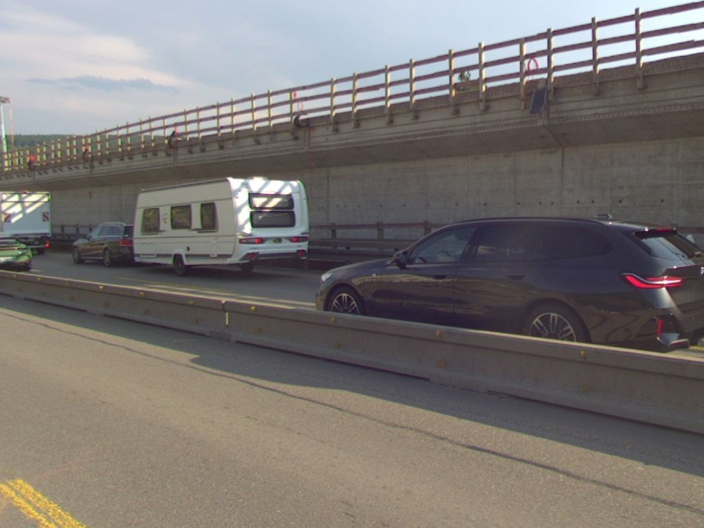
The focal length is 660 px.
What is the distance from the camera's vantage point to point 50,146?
4338 centimetres

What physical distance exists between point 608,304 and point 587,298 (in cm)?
23

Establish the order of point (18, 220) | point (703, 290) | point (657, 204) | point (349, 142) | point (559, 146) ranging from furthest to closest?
point (18, 220)
point (349, 142)
point (559, 146)
point (657, 204)
point (703, 290)

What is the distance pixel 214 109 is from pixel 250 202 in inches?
509

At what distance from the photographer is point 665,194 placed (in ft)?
49.2

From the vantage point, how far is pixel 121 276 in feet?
68.3

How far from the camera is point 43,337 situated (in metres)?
9.88

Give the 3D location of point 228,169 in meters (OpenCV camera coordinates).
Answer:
(-5.16, -3.93, 28.81)

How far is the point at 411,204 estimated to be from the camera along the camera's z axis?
70.7 feet

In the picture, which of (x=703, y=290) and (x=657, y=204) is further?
(x=657, y=204)

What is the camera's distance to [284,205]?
1756 cm

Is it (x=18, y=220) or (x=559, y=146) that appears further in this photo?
(x=18, y=220)

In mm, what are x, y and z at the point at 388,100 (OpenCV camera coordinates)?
(1162, -4965, 20343)

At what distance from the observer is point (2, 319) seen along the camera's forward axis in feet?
40.0

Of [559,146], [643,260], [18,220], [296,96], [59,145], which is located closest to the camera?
[643,260]

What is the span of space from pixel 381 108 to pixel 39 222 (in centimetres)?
1944

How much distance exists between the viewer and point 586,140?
16.3 metres

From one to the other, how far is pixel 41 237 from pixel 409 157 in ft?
65.5

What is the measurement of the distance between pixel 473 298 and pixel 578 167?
1160 cm

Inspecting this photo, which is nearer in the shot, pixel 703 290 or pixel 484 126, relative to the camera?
pixel 703 290

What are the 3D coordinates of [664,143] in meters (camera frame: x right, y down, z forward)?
(7.58, -2.84, 14.92)

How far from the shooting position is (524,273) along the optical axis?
6.20 m

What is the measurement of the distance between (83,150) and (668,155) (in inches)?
1319
